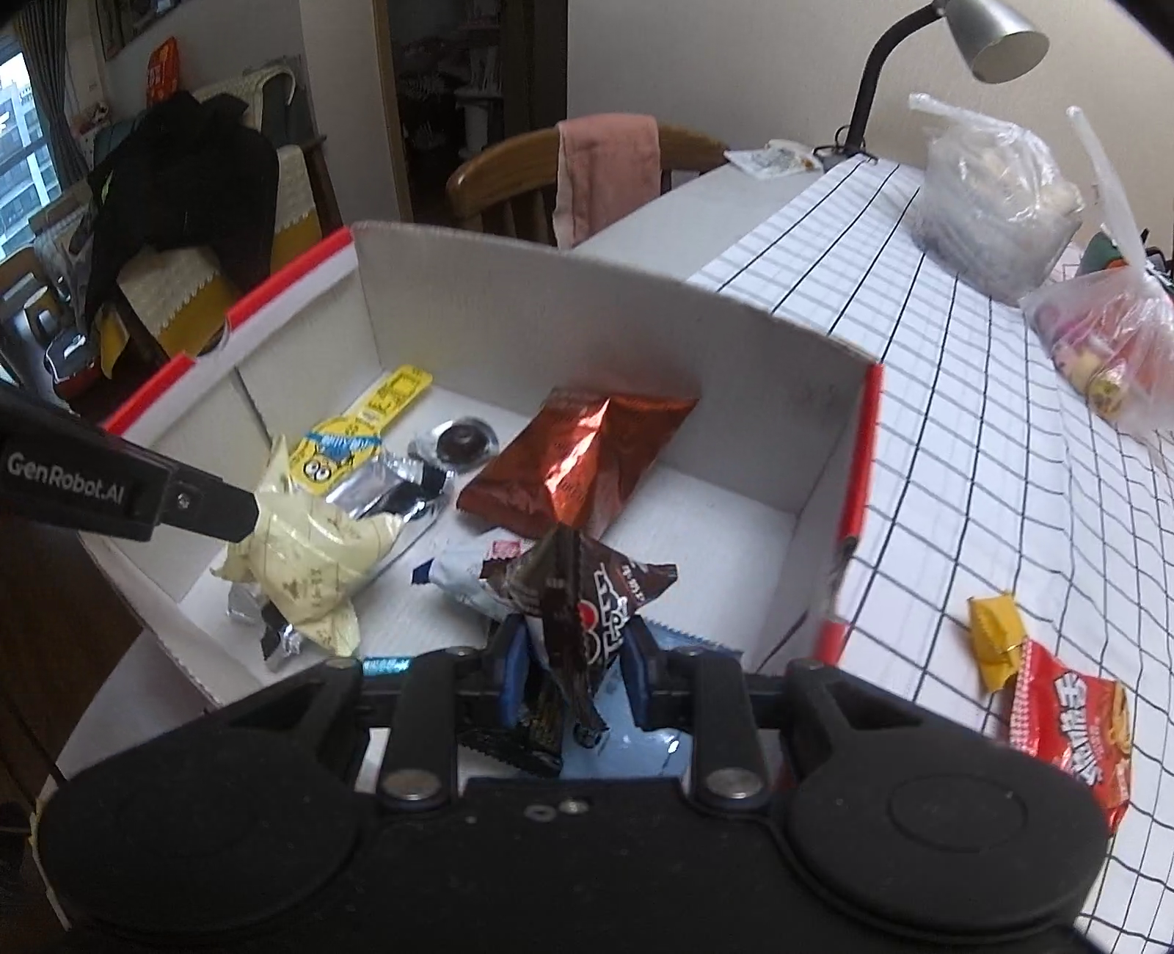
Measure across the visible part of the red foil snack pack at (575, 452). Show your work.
Physical span ≈ 5.5 cm
Edges: (535, 418), (629, 498)
Apparent span = √((629 - 535)² + (498 - 418)²) = 123 px
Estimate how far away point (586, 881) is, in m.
0.04
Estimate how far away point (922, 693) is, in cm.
21.5
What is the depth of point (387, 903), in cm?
3.8
